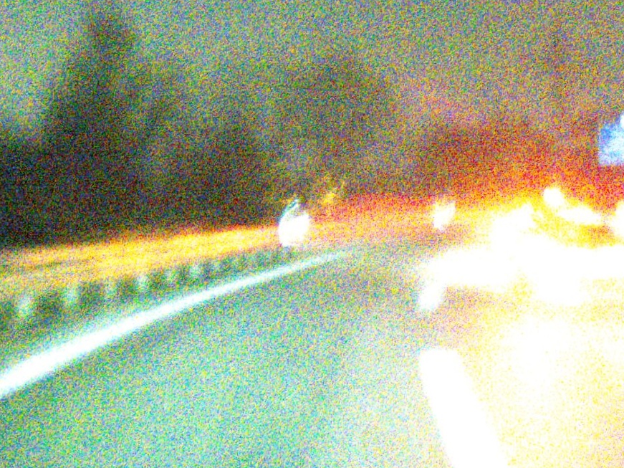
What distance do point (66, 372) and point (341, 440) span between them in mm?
4001

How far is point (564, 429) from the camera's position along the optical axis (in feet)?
27.2

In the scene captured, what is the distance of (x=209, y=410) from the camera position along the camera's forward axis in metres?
8.86

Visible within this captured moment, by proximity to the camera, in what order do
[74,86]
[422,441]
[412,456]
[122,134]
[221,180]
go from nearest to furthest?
[412,456]
[422,441]
[122,134]
[74,86]
[221,180]

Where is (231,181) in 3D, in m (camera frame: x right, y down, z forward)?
(-3.03, -1.87, 43.37)

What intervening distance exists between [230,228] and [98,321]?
93.4 ft

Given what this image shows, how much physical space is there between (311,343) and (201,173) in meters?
30.6

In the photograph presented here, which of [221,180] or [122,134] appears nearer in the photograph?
[122,134]

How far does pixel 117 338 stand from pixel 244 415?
5167 mm

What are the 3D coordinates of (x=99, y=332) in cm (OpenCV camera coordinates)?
(-253, 112, 1390)

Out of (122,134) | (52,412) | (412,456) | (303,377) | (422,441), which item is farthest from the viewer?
(122,134)

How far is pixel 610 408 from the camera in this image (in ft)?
30.0

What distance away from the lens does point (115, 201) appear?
3076 centimetres

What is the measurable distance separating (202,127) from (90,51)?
5076 millimetres

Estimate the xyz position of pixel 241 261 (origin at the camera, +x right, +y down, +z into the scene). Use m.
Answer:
(-1.74, 0.65, 28.58)

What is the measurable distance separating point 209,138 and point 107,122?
825cm

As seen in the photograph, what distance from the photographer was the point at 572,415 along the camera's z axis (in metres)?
8.76

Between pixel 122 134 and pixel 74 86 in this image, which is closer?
pixel 122 134

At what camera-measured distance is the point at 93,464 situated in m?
6.93

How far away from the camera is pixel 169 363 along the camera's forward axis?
1147 cm

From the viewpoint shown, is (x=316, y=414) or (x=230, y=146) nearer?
(x=316, y=414)

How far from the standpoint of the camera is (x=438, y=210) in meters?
65.4

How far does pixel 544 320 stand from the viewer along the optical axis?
1647 centimetres
